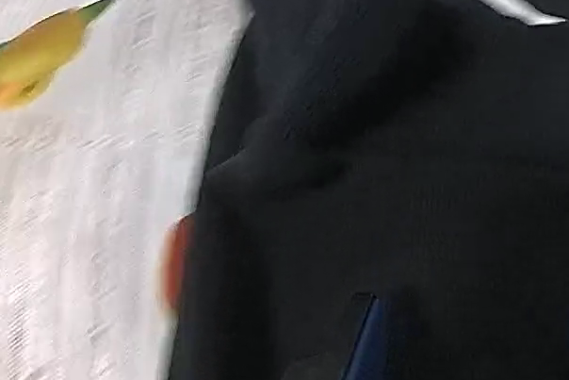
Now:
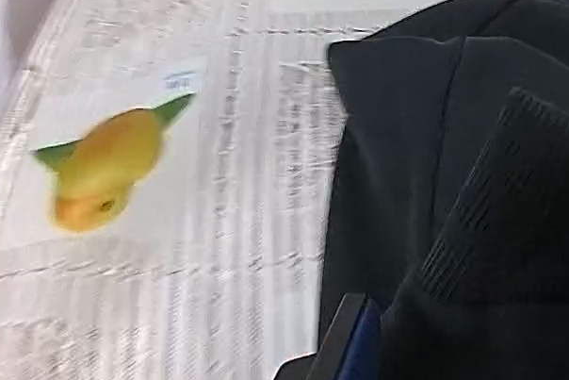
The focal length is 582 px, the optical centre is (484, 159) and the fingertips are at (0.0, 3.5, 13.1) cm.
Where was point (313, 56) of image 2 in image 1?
out of view
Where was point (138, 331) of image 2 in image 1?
[45, 194]
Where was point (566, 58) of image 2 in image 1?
out of view
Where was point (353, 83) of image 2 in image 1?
out of view
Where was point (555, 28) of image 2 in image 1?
out of view
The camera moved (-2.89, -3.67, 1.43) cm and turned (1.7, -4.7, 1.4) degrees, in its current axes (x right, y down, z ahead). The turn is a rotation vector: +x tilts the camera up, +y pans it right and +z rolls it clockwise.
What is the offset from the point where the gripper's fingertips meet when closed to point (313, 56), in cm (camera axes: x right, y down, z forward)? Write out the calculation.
Match in image 1: out of view, so can't triangulate
Depth by eye: about 25.1 cm
Right of the camera: about -7.7 cm
Down from the camera: about -4.6 cm
Offset = (right, down, depth) - fingertips = (-7.7, -4.6, 25.1) - (0.0, 3.5, 13.1) = (-7.7, -8.1, 12.0) cm
Would the fingertips close on that exact spot? no
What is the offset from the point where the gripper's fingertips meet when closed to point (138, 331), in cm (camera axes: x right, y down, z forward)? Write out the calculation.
Match in image 1: (45, 194)
Lens distortion: too large to triangulate
Depth by eye: about 16.7 cm
Right of the camera: about -11.8 cm
Down from the camera: about 5.9 cm
Offset = (right, down, depth) - fingertips = (-11.8, 5.9, 16.7) - (0.0, 3.5, 13.1) = (-11.8, 2.4, 3.6) cm
Would the fingertips close on that exact spot? no
